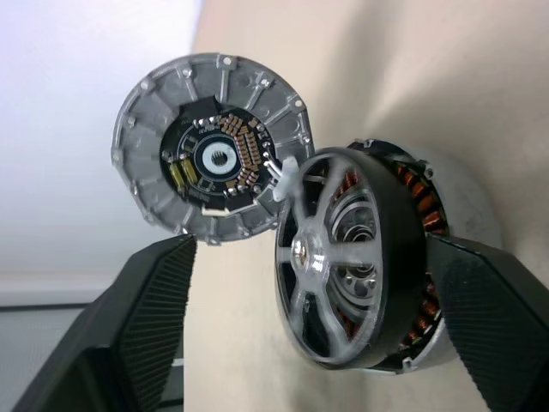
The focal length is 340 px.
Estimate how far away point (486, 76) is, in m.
0.120
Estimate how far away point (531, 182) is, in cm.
10.6
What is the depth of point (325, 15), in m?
0.216
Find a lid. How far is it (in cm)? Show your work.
Position in the image: (212, 130)
Endpoints: (123, 103), (285, 184)
Size in pixels = sqrt((285 - 123)^2 + (184 - 103)^2) = 181 px
Real size: about 8.0 cm
Depth = focal length * real size / size in pixels = 340 * 8.0 / 181 = 15.0 cm
